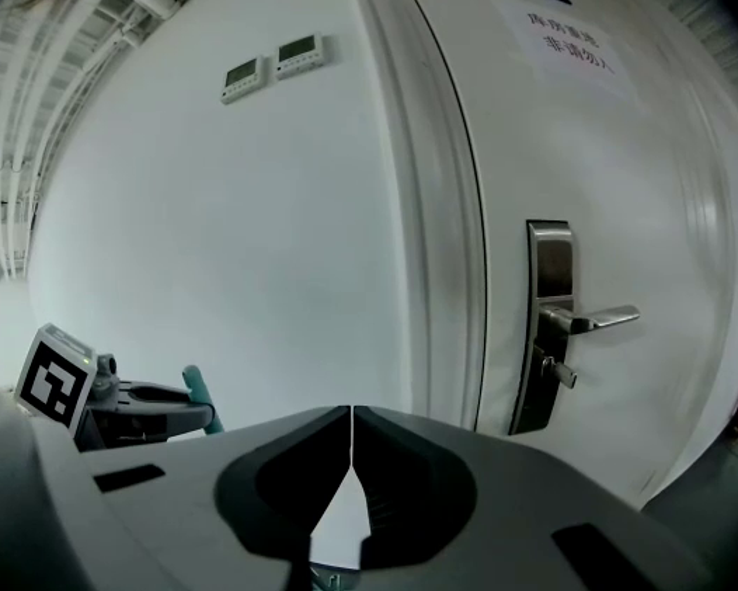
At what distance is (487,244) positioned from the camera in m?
0.25

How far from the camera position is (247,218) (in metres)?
0.29

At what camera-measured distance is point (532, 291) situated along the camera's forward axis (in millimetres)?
254

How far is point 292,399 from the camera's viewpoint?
0.33 metres

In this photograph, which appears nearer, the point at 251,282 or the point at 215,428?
the point at 215,428

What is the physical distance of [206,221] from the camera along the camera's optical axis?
0.30 m

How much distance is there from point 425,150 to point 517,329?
0.880ft

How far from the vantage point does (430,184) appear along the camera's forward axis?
0.23 meters

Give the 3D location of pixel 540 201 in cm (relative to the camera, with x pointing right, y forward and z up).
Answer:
(23.9, 23.7, 12.9)

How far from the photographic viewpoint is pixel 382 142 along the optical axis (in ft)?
0.83

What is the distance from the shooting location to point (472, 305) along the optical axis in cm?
26.2

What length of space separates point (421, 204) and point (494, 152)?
0.14 metres

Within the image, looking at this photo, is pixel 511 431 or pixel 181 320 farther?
pixel 181 320

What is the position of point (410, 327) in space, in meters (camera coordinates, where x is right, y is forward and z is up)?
(0.052, 0.264, -0.041)

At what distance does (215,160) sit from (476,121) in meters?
0.43

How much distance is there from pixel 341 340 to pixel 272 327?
0.374ft

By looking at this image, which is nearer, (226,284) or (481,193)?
(481,193)
